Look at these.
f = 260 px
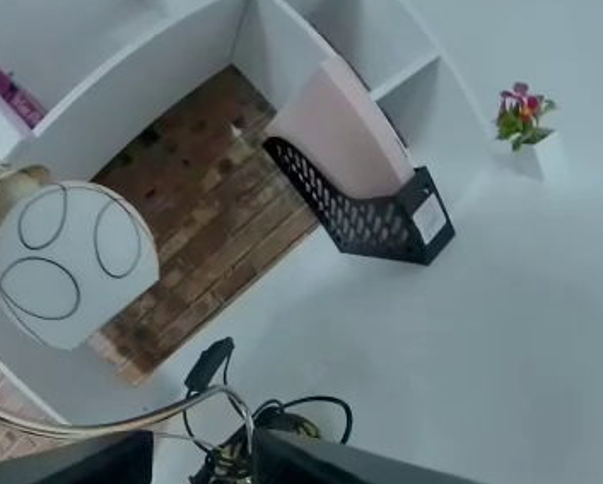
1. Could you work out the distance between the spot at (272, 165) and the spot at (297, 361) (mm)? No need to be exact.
484mm
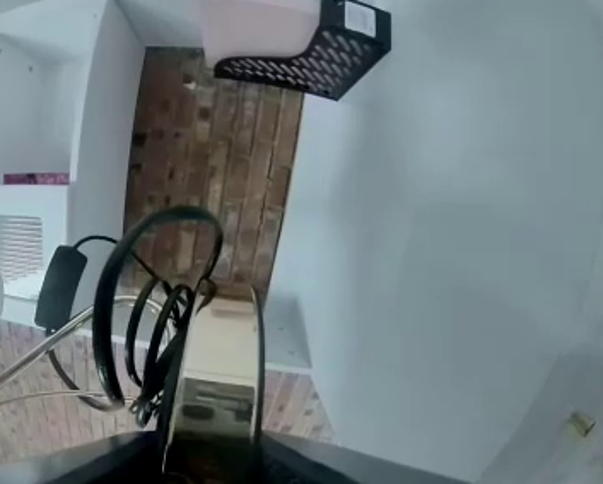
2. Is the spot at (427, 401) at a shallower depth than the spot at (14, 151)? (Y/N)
Y
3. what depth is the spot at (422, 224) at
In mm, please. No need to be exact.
337mm
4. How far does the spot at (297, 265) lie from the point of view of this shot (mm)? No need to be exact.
694mm
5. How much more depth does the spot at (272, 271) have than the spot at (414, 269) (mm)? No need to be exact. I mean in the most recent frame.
433mm
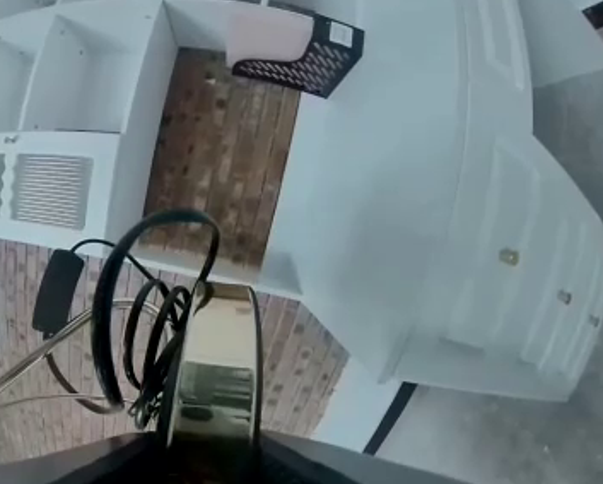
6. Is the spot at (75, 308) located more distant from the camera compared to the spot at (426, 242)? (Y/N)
Y
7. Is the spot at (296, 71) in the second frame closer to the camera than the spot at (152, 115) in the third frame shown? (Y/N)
Y
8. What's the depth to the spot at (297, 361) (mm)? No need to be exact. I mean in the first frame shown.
406mm
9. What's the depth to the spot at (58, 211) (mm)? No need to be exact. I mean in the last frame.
454mm
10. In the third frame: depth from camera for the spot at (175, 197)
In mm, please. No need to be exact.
824mm
